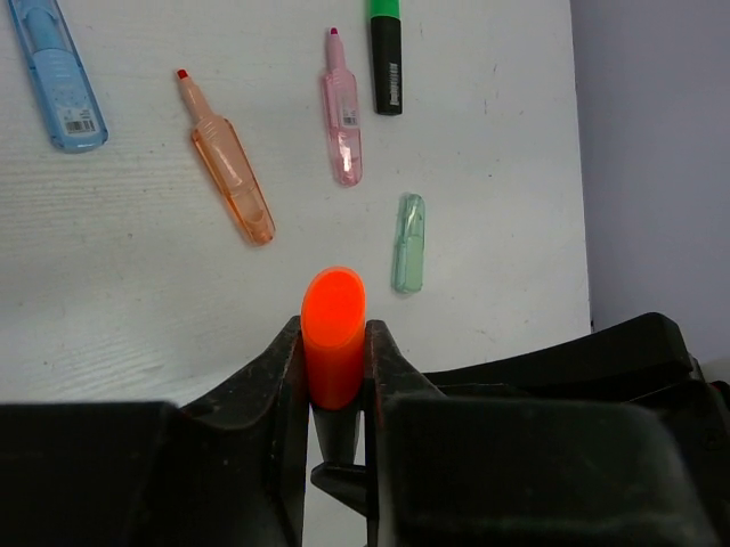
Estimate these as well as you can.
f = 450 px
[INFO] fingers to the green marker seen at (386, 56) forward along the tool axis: 28 centimeters
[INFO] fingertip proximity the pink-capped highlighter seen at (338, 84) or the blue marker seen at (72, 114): The blue marker
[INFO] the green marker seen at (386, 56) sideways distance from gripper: Right 3 centimeters
